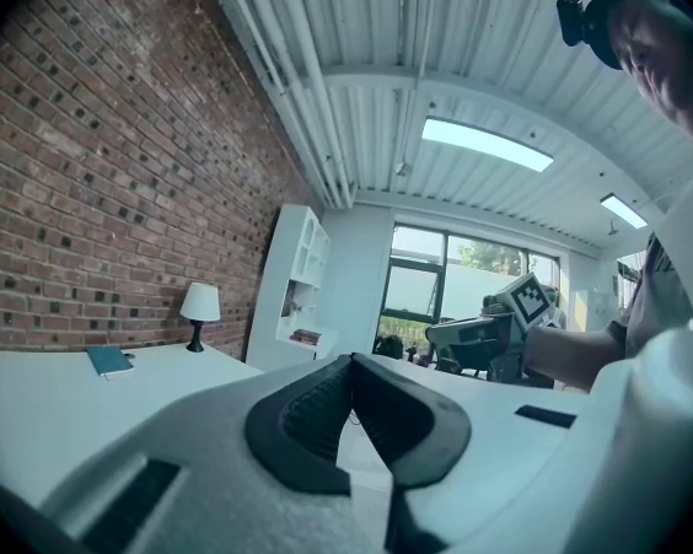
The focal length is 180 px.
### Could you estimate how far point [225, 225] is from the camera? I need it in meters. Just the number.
1.06

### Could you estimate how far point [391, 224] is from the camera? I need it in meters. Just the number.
2.78

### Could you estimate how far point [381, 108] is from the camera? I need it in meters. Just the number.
1.34

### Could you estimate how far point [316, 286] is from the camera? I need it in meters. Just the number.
2.28

